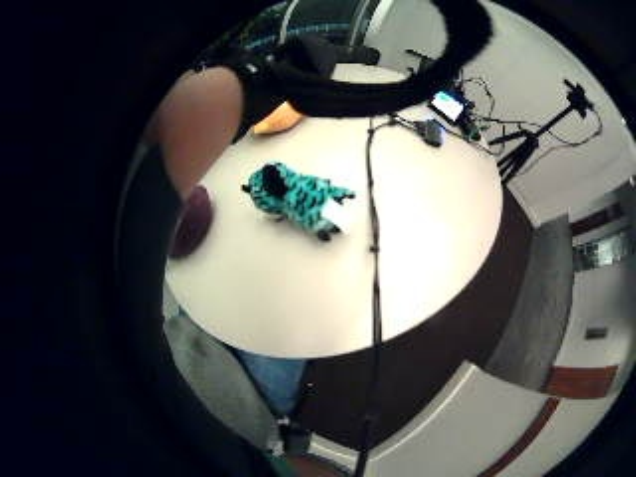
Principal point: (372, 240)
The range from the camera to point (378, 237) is 23.5 cm.
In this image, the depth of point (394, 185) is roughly 27.1 cm.
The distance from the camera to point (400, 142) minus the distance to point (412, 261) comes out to 5.6 cm.
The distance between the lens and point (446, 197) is 28.2 cm.
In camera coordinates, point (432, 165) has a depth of 29.8 cm.
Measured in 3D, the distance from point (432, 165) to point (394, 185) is 10.6 cm.
